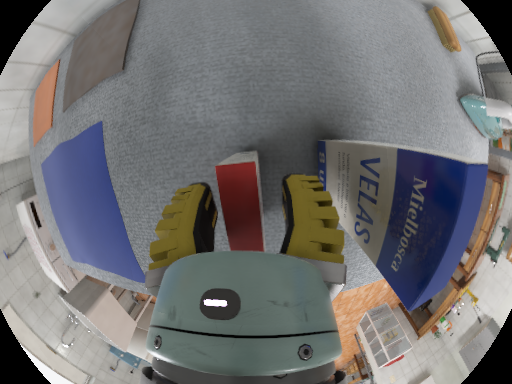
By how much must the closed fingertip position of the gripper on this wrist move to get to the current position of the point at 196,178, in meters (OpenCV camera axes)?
(-0.063, -0.024, 0.070)

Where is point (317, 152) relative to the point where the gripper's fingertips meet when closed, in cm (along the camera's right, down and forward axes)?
(7.5, -5.3, 5.9)

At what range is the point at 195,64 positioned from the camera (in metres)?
0.147

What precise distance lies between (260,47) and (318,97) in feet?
0.287

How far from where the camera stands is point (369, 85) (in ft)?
0.485

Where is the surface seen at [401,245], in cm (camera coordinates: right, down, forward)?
(6.9, 2.5, 5.7)

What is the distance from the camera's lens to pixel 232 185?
9.7 cm

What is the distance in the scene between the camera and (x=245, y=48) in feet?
0.465

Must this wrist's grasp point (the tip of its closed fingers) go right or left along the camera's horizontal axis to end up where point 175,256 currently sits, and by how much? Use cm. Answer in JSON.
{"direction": "left", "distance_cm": 2.9}

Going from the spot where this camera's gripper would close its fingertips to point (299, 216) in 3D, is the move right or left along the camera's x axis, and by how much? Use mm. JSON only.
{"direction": "right", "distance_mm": 27}

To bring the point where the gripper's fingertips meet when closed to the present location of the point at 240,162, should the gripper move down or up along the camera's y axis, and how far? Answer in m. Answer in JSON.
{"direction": "up", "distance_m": 0.025}

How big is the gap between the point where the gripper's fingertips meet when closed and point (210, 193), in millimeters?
27

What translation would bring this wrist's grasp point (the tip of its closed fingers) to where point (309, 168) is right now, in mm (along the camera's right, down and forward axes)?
(66, -35, 65)

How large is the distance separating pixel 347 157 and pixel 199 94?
16.1 centimetres

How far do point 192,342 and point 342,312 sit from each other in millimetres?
2393

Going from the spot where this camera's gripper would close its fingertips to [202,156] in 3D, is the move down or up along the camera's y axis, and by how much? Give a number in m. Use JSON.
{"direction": "up", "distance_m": 0.048}

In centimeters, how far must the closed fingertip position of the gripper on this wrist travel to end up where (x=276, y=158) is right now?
8.2

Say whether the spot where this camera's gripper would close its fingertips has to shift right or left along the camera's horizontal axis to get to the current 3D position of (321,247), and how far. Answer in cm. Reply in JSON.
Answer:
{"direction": "right", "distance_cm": 3.3}

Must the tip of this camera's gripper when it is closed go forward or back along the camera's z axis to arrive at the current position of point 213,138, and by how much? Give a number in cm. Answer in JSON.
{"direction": "forward", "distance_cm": 5.7}

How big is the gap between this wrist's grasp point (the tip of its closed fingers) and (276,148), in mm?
86
